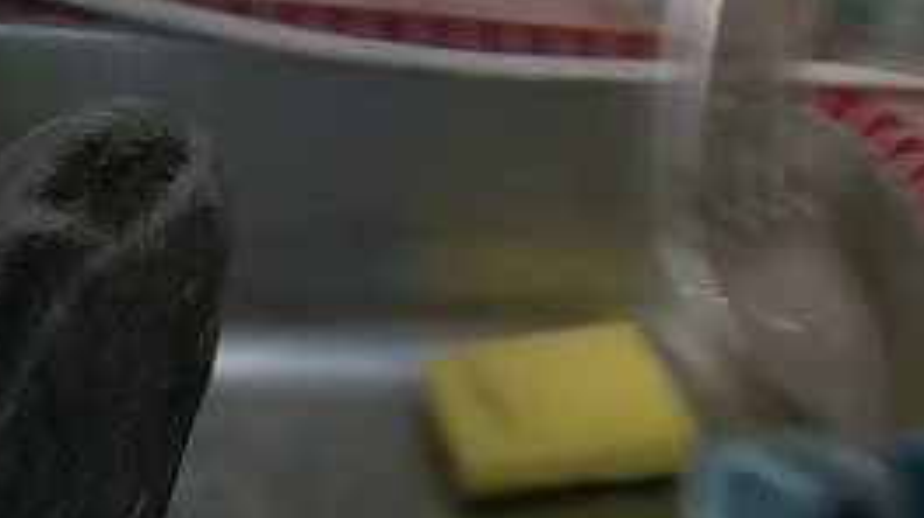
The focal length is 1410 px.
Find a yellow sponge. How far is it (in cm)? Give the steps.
Position in the image: (554, 411)
Edges: (439, 430), (677, 393)
Size in pixels = sqrt((677 - 439)^2 + (430 - 393)^2) = 241 px
True size: about 9.6 cm
Distance = focal length * true size / size in pixels = 1410 * 9.6 / 241 = 56.2 cm
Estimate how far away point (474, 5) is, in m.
0.57
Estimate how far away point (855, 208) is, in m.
0.52
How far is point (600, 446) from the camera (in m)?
0.53
